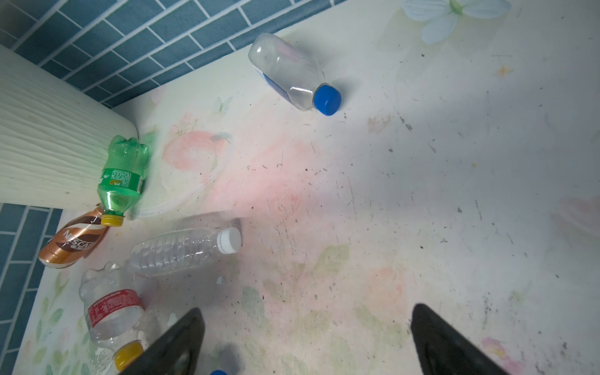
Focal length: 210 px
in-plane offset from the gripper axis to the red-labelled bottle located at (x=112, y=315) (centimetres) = left by 27, down by 19
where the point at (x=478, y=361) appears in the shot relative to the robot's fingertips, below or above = below
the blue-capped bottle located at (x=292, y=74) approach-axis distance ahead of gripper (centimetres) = 25
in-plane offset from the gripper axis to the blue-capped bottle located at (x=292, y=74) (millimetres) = left by 13, up by 96
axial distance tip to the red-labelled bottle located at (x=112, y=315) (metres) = 0.14
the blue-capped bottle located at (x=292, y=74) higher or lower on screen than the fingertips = higher
